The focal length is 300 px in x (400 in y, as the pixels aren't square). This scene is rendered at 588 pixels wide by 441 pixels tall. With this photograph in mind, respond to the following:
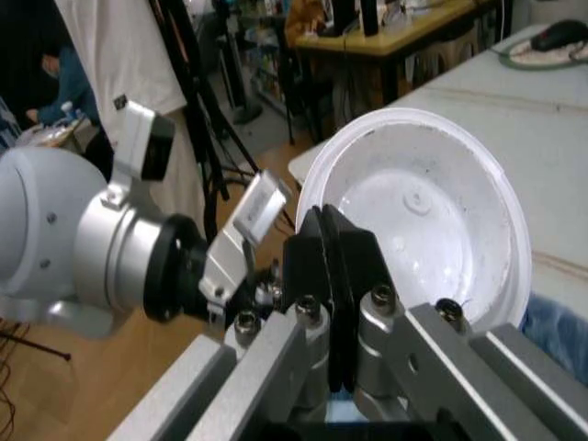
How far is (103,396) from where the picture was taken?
1.42m

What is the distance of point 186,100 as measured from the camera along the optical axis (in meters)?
1.13

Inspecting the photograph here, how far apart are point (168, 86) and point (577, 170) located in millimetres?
1115

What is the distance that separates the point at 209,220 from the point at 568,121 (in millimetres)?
1123

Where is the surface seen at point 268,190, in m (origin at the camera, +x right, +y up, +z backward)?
(-0.017, 0.020, -0.236)

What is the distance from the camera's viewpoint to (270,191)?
0.24 meters

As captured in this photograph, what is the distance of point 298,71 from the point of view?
2383mm

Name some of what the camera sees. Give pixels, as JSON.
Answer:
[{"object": "white lid", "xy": [431, 210]}]

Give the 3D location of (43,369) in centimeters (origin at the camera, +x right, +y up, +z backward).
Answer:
(-140.4, -62.4, -167.4)

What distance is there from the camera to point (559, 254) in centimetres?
34.8

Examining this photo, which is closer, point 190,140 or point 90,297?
point 90,297

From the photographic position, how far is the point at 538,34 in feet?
2.35

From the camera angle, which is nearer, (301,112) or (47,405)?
(47,405)

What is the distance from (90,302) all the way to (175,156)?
939 millimetres

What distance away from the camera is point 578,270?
328 millimetres

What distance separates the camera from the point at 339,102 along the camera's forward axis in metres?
2.22

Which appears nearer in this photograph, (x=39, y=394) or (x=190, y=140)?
(x=190, y=140)

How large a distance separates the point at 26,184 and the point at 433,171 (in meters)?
0.27
